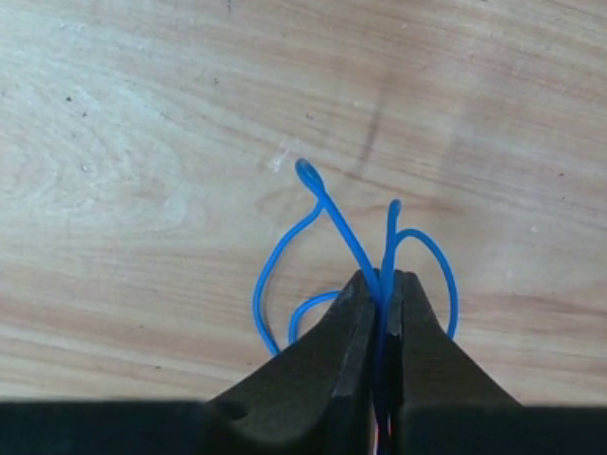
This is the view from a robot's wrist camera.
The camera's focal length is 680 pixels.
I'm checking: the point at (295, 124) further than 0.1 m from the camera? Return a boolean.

True

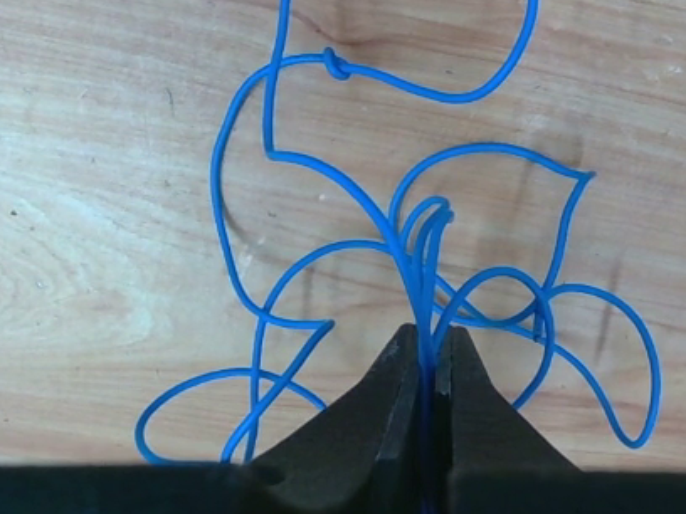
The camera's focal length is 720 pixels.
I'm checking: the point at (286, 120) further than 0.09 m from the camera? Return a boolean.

True

